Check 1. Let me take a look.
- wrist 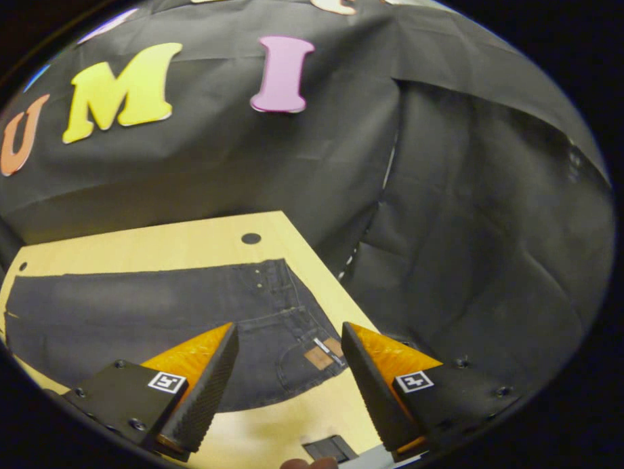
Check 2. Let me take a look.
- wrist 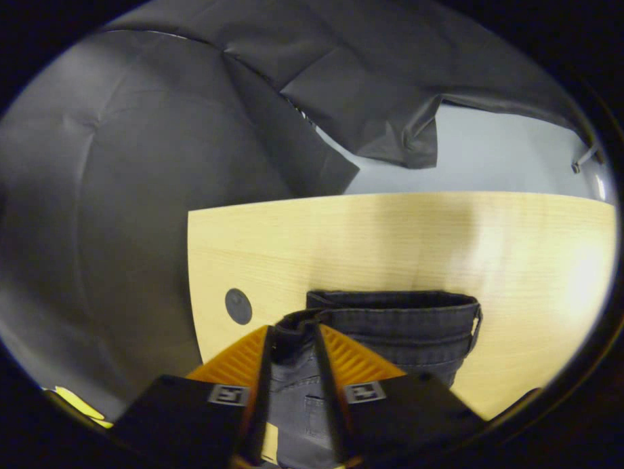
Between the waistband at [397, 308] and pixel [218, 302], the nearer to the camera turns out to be the waistband at [397, 308].
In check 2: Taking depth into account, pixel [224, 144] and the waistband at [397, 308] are 41.8 cm apart.
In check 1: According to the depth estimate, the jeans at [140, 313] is 27.5 cm from the camera.
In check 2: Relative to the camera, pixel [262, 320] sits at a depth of 24.9 cm.
